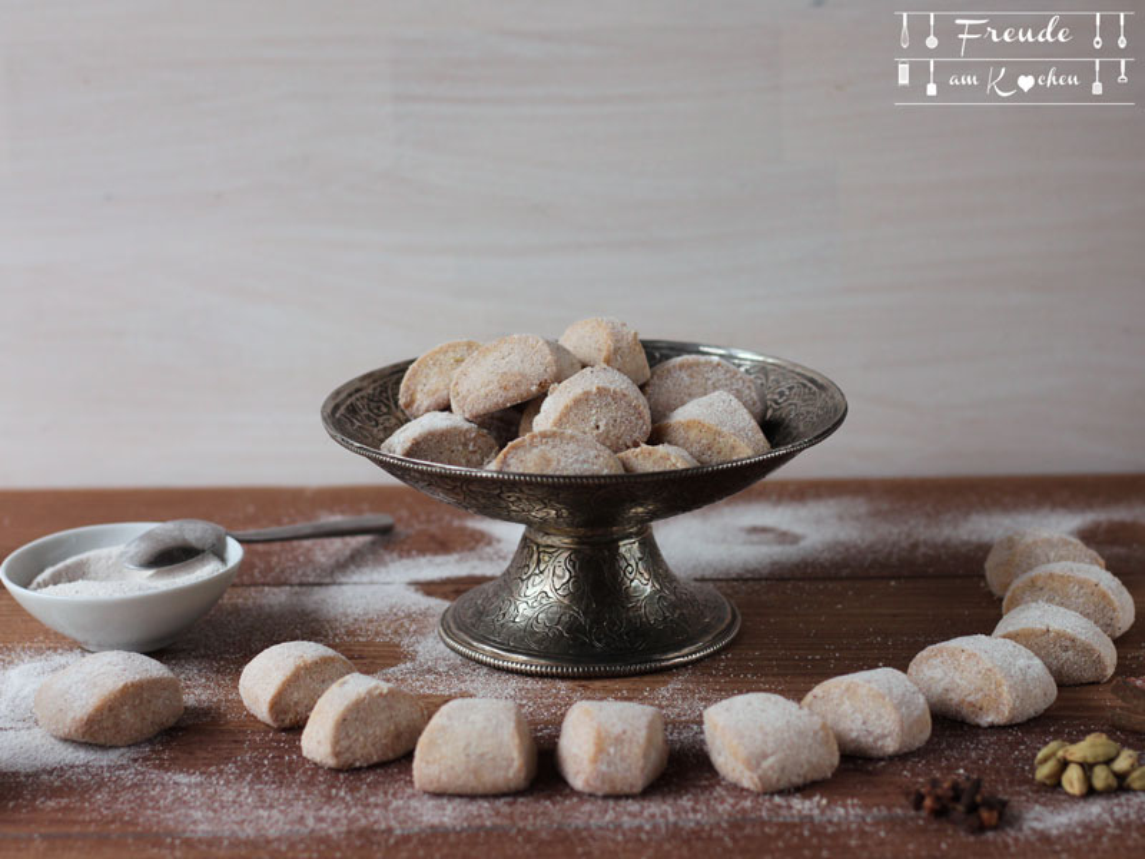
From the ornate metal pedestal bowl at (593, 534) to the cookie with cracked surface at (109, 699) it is 0.161 m.
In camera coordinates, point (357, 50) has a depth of 0.808 m.
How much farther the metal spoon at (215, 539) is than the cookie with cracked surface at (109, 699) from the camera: 0.106 m.
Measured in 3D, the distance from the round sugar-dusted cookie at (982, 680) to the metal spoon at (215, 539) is 0.269 m.
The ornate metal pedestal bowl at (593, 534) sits 0.610 m from the camera.
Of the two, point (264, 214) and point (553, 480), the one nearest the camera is point (553, 480).
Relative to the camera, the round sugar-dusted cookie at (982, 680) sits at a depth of 0.561 m.
